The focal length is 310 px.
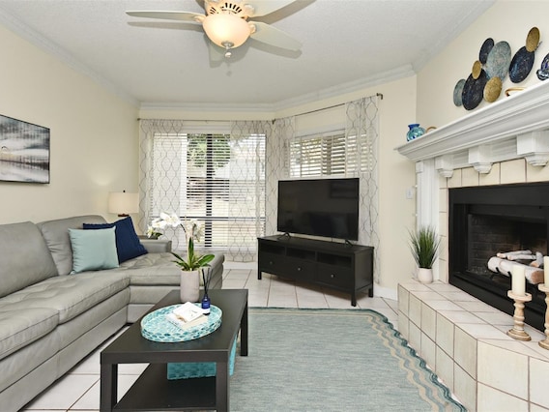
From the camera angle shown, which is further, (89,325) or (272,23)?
(272,23)

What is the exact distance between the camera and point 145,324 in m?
1.57

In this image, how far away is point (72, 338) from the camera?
198 cm

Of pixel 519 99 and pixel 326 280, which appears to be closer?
pixel 519 99

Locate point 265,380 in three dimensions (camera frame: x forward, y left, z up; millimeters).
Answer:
(1924, 55, -1067)

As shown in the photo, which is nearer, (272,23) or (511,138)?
(511,138)

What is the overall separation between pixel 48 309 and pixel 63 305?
0.10m

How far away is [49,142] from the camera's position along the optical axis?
3124mm

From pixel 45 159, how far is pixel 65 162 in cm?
30

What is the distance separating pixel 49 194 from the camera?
10.3 ft

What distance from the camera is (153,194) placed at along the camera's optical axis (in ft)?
16.3

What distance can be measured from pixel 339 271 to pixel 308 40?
2.38 meters

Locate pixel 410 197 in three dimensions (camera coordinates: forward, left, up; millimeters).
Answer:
(3467, -1503, 91)

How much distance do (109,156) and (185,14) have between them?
2.78 meters

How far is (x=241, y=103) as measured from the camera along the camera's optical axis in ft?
15.8

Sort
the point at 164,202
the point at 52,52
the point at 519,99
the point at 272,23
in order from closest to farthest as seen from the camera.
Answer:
the point at 519,99 < the point at 272,23 < the point at 52,52 < the point at 164,202

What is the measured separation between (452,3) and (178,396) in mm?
3146

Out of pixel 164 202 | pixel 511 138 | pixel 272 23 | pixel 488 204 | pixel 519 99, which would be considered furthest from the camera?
pixel 164 202

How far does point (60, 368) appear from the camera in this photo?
6.14 ft

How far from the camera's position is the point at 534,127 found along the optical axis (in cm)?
153

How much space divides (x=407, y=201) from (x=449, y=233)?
96 centimetres

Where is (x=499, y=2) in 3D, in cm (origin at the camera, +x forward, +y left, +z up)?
(216, -155, 140)

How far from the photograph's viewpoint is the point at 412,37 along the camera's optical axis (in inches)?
112
